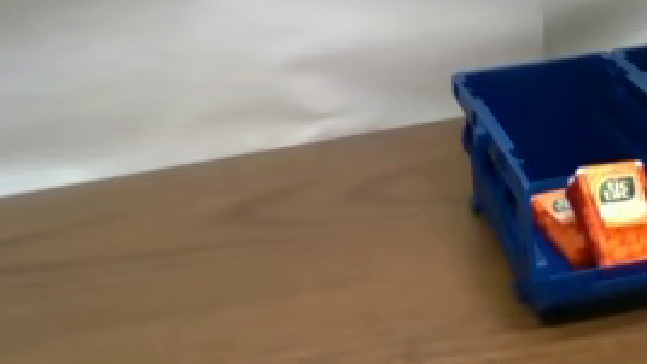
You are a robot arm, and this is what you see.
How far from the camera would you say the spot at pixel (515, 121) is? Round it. 19 inches.
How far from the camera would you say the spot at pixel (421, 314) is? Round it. 16 inches.
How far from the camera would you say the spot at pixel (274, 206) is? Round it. 21 inches.
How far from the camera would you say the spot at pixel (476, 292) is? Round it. 16 inches.
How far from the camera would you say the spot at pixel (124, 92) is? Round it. 24 inches.
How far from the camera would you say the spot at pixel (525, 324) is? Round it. 15 inches.
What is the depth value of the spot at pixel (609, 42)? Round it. 24 inches or so.
